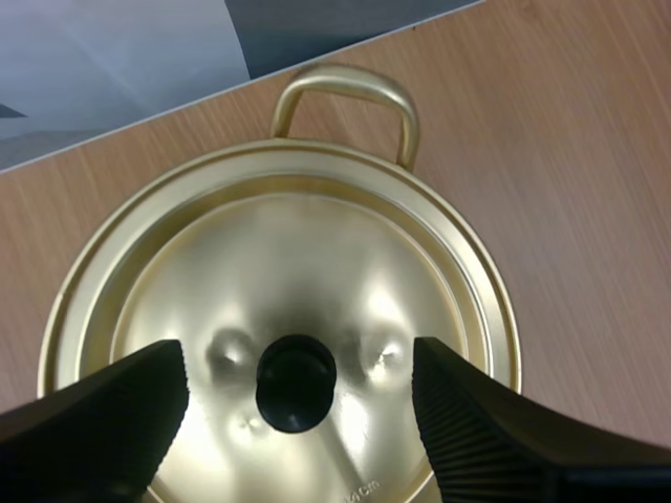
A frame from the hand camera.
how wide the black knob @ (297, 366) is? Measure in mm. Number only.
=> 24
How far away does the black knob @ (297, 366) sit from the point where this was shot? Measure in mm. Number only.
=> 125
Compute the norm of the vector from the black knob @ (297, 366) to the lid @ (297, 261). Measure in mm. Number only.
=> 45
